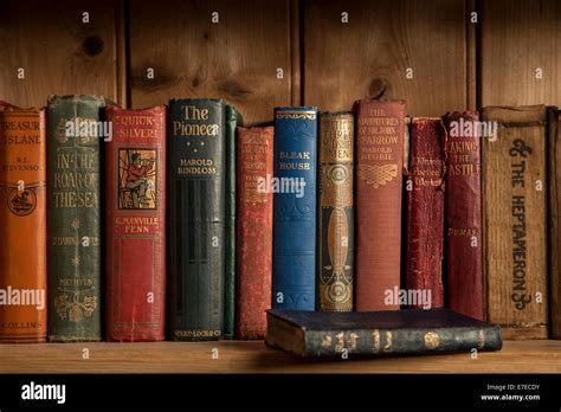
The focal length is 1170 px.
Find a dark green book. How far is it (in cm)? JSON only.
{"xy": [73, 217], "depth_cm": 95.8}
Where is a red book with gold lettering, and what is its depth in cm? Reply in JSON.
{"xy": [136, 223], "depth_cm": 95.9}
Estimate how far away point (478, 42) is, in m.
1.092
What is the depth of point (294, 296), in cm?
97.7
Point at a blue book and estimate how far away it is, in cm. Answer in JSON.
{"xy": [294, 208], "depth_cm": 97.8}
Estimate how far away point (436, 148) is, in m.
0.983
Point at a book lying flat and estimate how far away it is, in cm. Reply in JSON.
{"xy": [380, 333], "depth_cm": 89.0}
